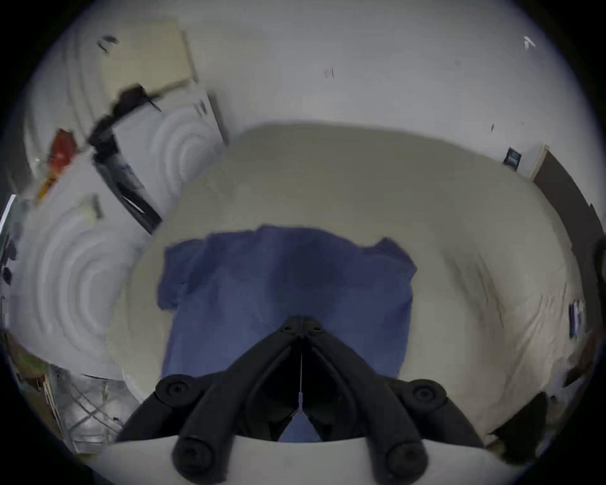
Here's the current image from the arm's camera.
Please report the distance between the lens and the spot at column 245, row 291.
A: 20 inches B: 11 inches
B
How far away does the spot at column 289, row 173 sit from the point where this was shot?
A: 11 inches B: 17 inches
B
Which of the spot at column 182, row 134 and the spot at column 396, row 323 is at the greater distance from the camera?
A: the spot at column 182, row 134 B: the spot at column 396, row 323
A
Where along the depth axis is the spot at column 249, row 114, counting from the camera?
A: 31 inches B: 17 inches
A
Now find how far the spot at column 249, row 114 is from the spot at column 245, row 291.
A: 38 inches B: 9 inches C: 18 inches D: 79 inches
A
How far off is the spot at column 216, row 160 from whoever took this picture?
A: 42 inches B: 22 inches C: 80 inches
B
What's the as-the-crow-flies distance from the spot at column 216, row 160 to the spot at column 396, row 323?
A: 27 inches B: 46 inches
A
